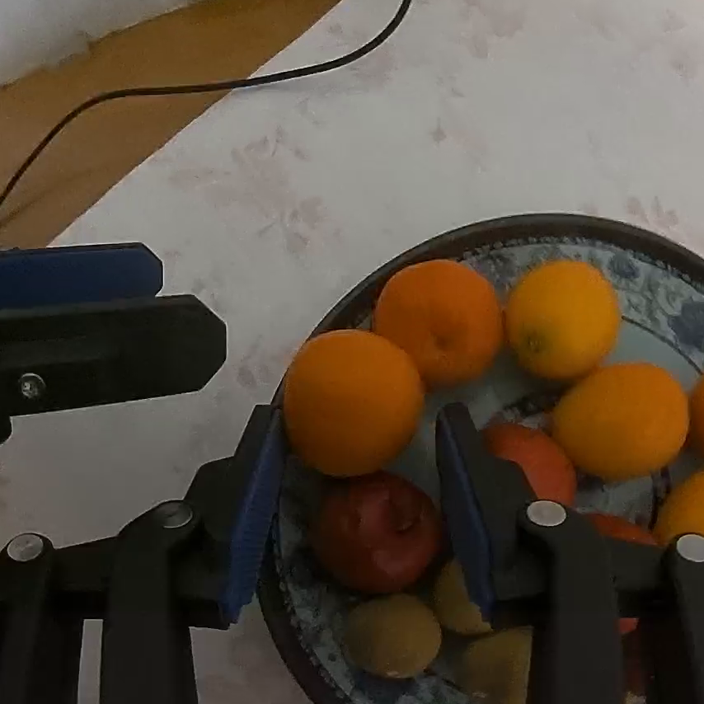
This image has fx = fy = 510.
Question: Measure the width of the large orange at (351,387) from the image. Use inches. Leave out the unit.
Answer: 1.3

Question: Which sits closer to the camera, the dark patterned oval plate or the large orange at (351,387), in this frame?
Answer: large orange

